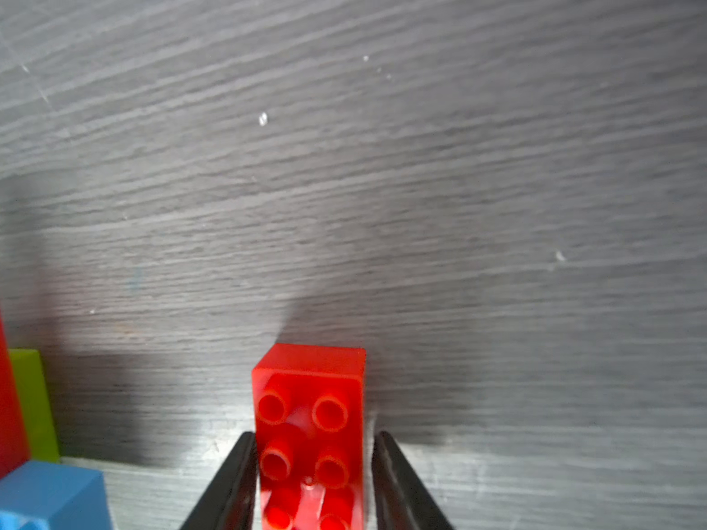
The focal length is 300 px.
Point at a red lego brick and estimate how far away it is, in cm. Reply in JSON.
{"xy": [307, 380], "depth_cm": 8.0}
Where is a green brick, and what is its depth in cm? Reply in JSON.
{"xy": [25, 359], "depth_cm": 12.2}
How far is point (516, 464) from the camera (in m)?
0.09
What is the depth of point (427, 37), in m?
0.08
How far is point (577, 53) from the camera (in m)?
0.07
